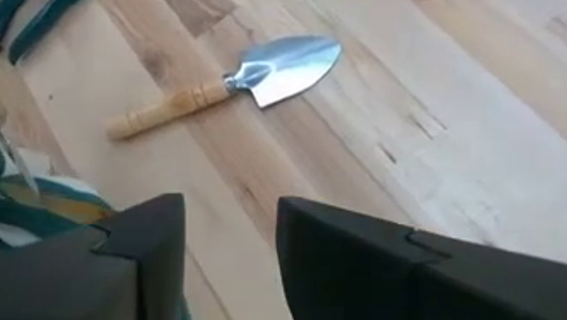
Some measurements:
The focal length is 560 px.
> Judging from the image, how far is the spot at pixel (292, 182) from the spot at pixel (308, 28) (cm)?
approximately 11.2cm
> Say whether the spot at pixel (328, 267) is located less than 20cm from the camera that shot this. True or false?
true
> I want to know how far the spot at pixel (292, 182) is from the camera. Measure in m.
approximately 0.364m
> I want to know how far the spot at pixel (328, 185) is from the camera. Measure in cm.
approximately 36.0cm
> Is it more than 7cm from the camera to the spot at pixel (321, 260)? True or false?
true
